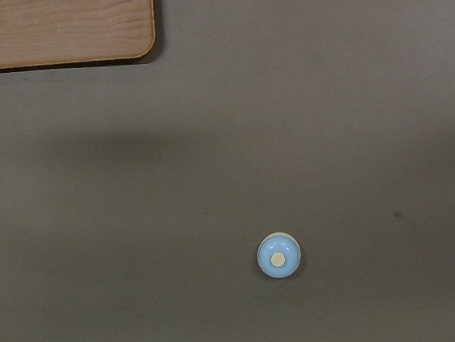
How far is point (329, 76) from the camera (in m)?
0.85
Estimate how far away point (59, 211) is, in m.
0.83
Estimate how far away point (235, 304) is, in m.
0.82
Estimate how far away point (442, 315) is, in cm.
81.9
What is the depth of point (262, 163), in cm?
84.3
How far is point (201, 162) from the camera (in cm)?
84.2
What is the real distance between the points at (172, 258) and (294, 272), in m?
0.18
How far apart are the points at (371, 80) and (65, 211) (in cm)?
50.3
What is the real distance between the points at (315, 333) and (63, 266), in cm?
38.5
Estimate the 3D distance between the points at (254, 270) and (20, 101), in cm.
43.7
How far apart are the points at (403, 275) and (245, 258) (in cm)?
23.8
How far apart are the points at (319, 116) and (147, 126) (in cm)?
26.3
